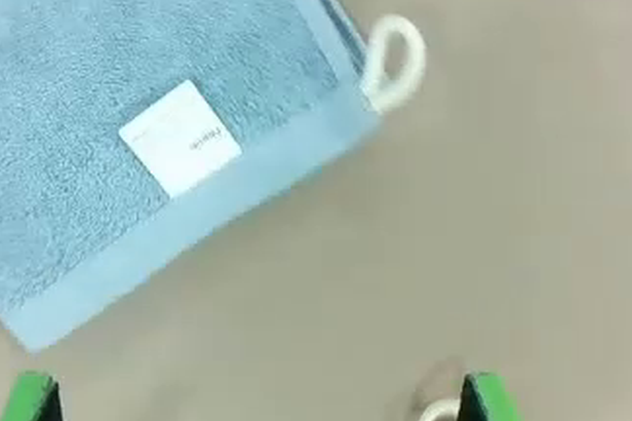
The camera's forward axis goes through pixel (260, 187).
Give me the signed offset of the white label from the camera along each of the axes x right, y down, z forward, in mm.

-30, -18, 254

